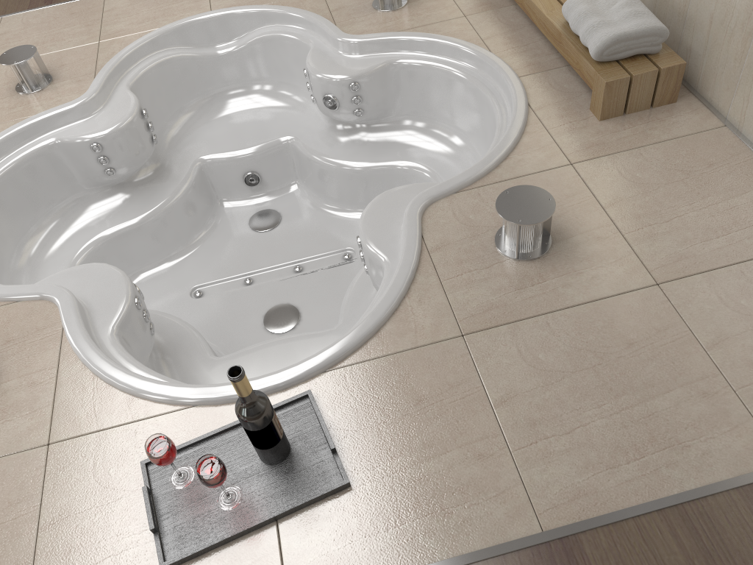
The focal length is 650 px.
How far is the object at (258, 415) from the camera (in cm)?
130.2
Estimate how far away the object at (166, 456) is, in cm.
134.3
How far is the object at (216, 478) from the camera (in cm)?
129.8
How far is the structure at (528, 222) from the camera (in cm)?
170.4
